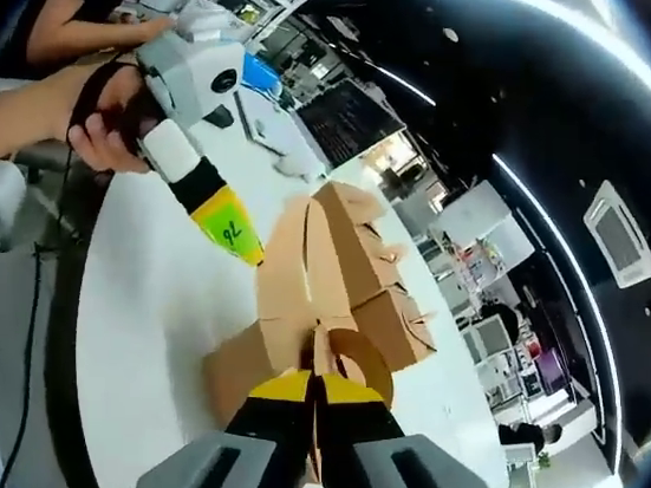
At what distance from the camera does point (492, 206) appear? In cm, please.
About 438.5 centimeters.
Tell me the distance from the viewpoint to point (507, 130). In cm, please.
Depth: 255.3 centimeters.
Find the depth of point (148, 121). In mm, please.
97 millimeters from the camera.
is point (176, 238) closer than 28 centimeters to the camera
yes
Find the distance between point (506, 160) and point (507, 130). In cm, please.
approx 74.4 centimeters
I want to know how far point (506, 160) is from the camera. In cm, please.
Roughly 314.0 centimeters from the viewpoint.
